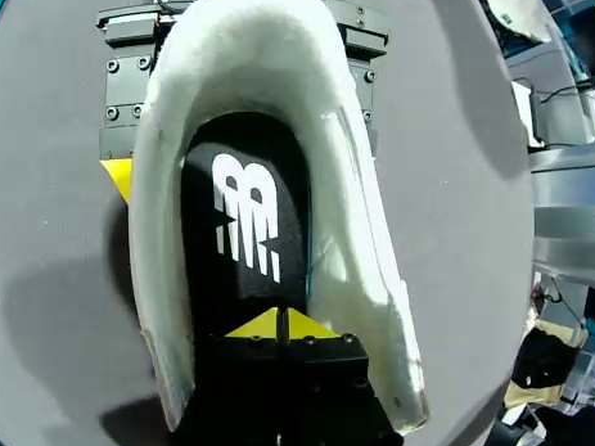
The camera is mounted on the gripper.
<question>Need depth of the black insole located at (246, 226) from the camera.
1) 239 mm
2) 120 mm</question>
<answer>2</answer>
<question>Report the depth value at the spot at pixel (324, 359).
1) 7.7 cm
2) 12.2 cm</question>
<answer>1</answer>
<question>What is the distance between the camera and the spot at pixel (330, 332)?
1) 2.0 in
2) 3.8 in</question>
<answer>2</answer>
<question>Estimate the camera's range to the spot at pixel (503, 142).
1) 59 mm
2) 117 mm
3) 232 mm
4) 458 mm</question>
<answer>3</answer>
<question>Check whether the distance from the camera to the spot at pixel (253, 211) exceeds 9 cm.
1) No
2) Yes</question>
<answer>2</answer>
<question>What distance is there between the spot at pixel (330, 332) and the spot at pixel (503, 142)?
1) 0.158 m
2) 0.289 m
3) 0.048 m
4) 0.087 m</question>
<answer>2</answer>
